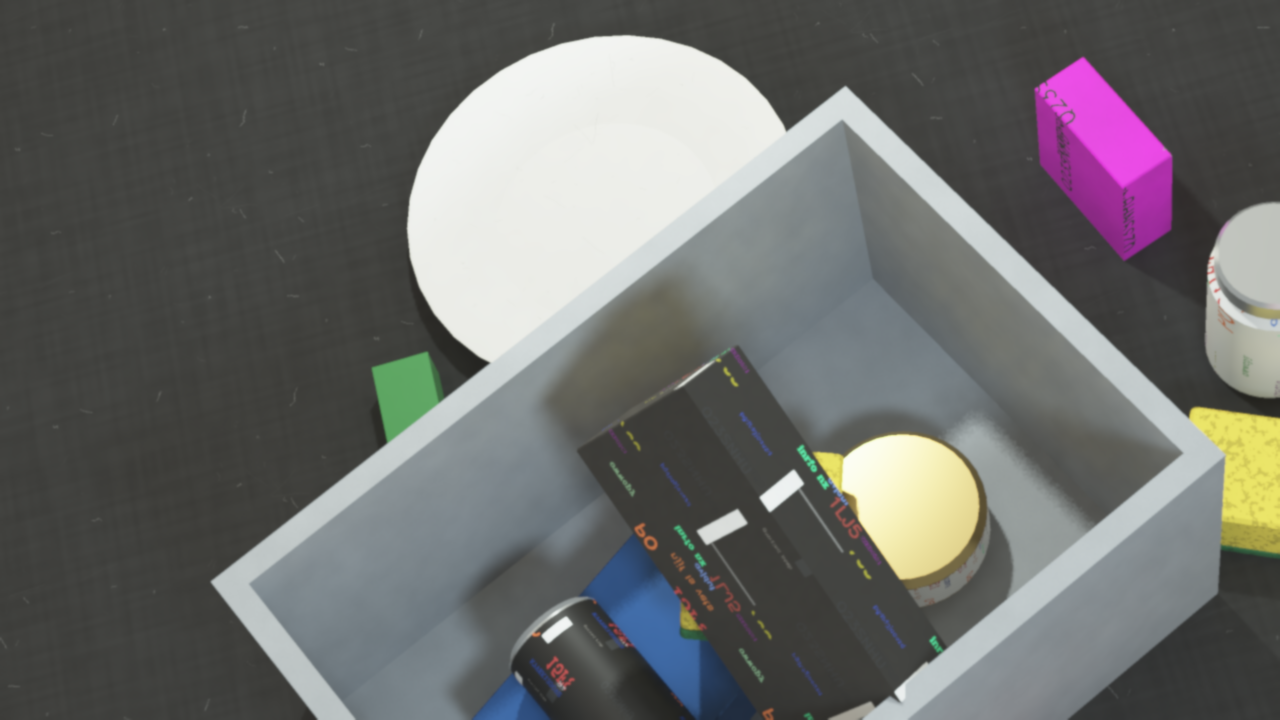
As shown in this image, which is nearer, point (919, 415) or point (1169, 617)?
point (1169, 617)

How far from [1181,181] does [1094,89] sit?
9.2 cm

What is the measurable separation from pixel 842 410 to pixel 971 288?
0.453ft

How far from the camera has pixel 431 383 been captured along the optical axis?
1479mm

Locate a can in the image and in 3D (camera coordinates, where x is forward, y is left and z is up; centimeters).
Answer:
[920,510], at (139.1, -13.8, -7.4)

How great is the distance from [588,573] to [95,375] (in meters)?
0.31

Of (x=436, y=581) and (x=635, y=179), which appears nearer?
(x=436, y=581)

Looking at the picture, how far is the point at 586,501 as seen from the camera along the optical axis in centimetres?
145.5

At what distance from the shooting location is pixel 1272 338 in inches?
53.60

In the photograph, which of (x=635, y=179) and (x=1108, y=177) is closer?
(x=1108, y=177)

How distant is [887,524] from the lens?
1.39 meters

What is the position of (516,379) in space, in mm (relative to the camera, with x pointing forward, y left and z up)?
(1315, 58, -9)

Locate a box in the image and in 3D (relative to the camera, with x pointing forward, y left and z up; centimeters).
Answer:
(762, 546), at (122.2, -5.3, -8.1)

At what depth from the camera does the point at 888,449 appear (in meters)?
1.41

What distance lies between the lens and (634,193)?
5.036 feet

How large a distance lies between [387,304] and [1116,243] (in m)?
0.39

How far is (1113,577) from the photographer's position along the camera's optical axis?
125.7cm

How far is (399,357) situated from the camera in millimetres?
1519

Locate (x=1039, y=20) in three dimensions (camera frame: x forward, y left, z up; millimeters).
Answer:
(1546, -219, 186)
